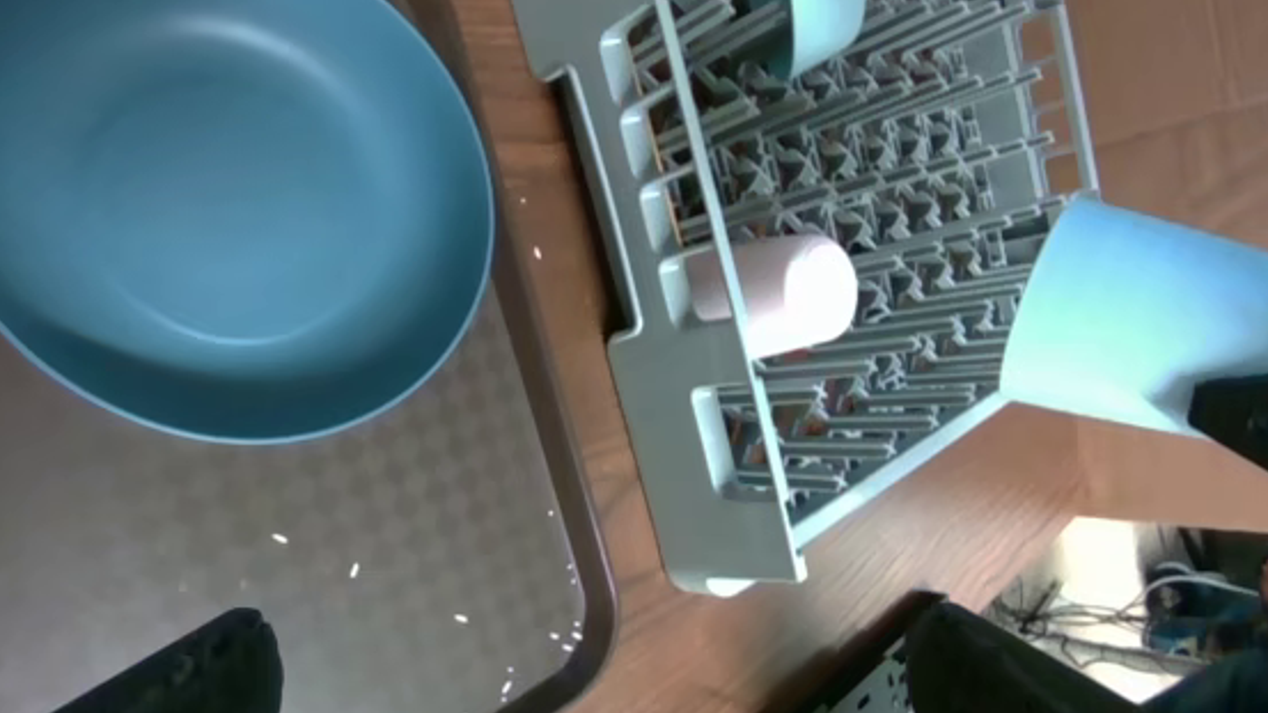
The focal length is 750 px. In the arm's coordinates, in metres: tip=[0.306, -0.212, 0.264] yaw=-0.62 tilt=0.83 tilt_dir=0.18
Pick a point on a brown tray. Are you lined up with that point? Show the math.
Brown tray: at (65, 530)
Where the gripper would land if lowered straight down: (194, 510)
Offset right in the picture ≈ -0.045 m
Offset up in the picture ≈ -0.006 m
Picture right, in the arm's axes = (cos(yaw), sin(yaw)) = (cos(-0.62), sin(-0.62)) = (0.814, -0.581)
Picture up, in the arm's axes = (-sin(yaw), cos(yaw)) = (0.581, 0.814)
Move = offset right × picture right + offset up × picture up = -0.045 × (0.814, -0.581) + (-0.006) × (0.581, 0.814) = (-0.040, 0.021) m
Target = tip + move = (0.306, -0.212) + (-0.040, 0.021) = (0.266, -0.191) m
Length of the move = √((-0.040)² + 0.021²) = 0.045 m
Lined up (within 0.02 m)? 0.045 ≥ 0.02, so no
